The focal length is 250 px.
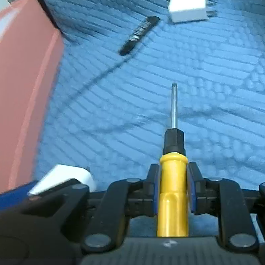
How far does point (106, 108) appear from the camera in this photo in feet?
0.95

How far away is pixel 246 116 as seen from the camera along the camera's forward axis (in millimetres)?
213

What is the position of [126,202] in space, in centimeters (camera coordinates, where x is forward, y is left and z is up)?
(8.4, 0.3, -2.4)

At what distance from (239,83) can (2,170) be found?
10.12 inches

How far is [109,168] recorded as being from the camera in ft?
0.80

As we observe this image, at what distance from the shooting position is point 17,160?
24.4 cm

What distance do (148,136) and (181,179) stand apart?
0.397ft

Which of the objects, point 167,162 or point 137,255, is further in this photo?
point 167,162

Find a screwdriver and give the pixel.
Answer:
(172,171)

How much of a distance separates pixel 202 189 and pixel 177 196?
0.080 ft

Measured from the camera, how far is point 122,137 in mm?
258

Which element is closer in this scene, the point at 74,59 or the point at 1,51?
the point at 1,51

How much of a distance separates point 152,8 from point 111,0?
6.4 centimetres

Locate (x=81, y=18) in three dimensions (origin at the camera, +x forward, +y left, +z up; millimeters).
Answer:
(359, 86, 179)

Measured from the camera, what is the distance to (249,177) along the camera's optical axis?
0.603ft

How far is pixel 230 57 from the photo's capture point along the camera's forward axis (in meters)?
0.26

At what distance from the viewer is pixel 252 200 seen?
0.08 meters

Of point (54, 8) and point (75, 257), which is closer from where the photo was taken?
point (75, 257)
